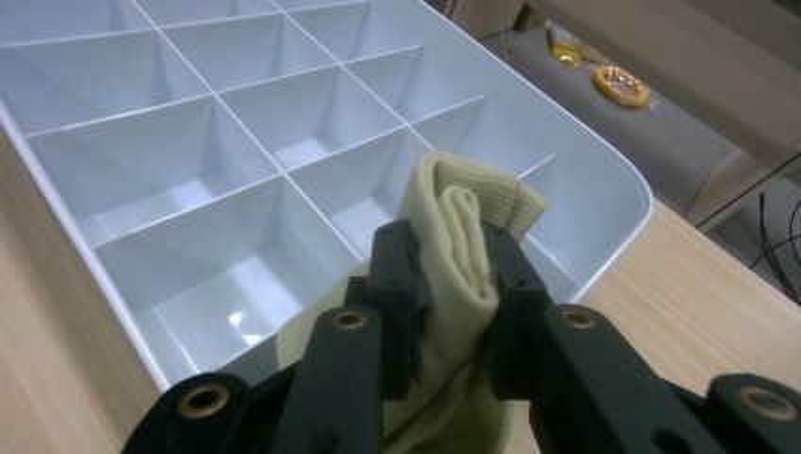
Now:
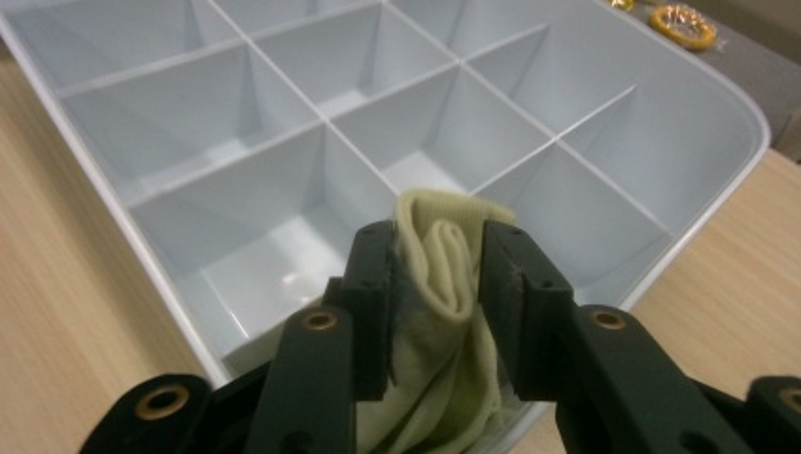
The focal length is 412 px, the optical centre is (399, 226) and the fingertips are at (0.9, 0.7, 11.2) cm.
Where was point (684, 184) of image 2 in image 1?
[592, 239]
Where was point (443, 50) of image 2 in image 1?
[393, 113]
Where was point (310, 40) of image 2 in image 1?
[273, 96]
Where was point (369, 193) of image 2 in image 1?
[320, 239]
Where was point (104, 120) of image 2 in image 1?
[69, 160]
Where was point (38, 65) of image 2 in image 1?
[7, 103]
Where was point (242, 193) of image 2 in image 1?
[202, 237]
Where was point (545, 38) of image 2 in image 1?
[482, 108]
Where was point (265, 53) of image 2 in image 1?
[230, 108]
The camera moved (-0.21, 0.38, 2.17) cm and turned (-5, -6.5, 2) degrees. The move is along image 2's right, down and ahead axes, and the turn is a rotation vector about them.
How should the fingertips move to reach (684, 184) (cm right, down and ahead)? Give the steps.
Match in image 1: (592, 239)
Lens distortion: small
Without the rotation = (592, 239) rotated by (5, 6.5, -2) degrees = (653, 195)
Shift in x = 653 - 684 = -31 px
Pixels from centre = 653 - 399 = 254 px
Depth = (focal length × move right - pixels from centre × move ahead) / shift = (412 × (-0.21) - 254 × 2.17) / (-31) = (-86.52 - 551.18) / (-31) = -637.7 / (-31) = 20.6 cm
Right of the camera ≈ 14.4 cm
Down from the camera ≈ -2.1 cm
Offset = (right, down, depth) - fingertips = (14.4, -2.1, 20.6) - (0.9, 0.7, 11.2) = (13.5, -2.8, 9.4) cm
Between the fingers? no
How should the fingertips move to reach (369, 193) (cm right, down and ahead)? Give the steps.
Match in image 1: (320, 239)
Lens distortion: small
Without the rotation = (320, 239) rotated by (5, 6.5, -2) degrees = (367, 205)
Shift in y = 205 - 193 = 12 px
Pixels from centre = 205 - 226 = -21 px
Depth = (focal length × move down - pixels from centre × move ahead) / shift = (412 × 0.38 - (-21) × 2.17) / 12 = (156.56 - (-45.57)) / 12 = 202.13 / 12 = 16.8 cm
Right of the camera = (x - centre x) × depth / focal length = (369 - 399) × 16.8 / 412 = -1.2 cm
Down from the camera = (y - centre y) × depth / focal length = (193 - 226) × 16.8 / 412 = -1.3 cm
Offset = (right, down, depth) - fingertips = (-1.2, -1.3, 16.8) - (0.9, 0.7, 11.2) = (-2.1, -2.0, 5.6) cm
Between the fingers? no
